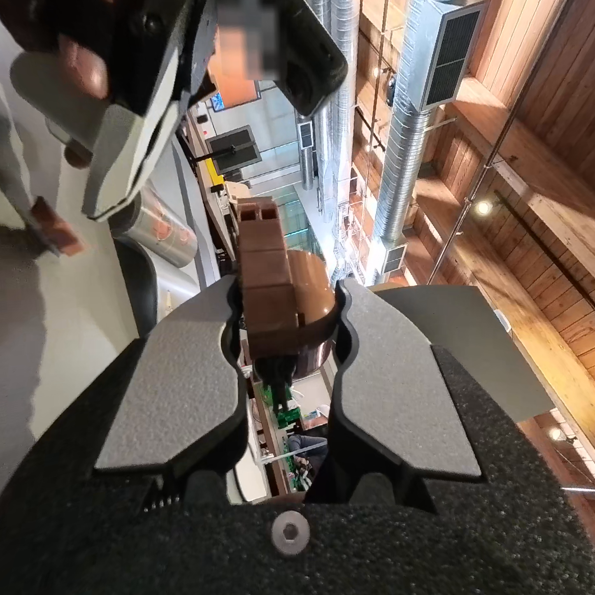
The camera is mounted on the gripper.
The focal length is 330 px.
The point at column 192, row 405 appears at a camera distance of 7.3 centimeters.
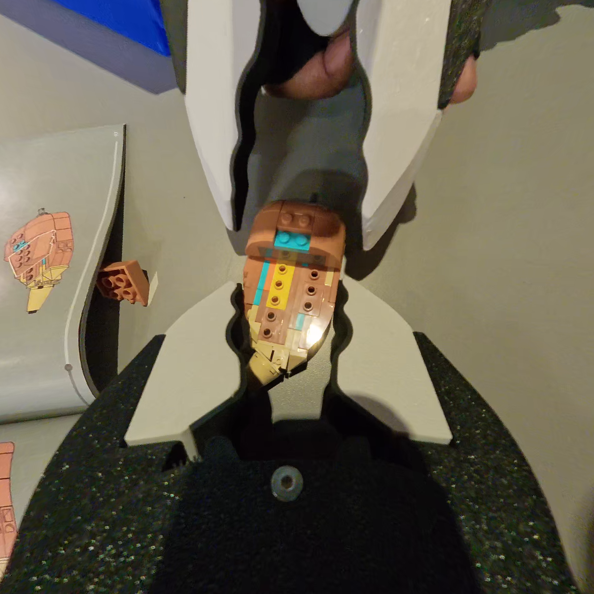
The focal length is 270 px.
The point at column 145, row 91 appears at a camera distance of 18.6 centimeters.
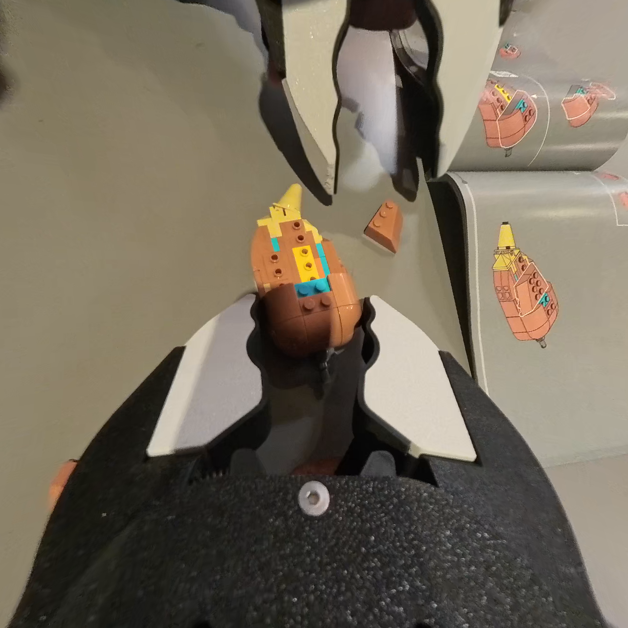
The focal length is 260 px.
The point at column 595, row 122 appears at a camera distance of 16.9 centimeters.
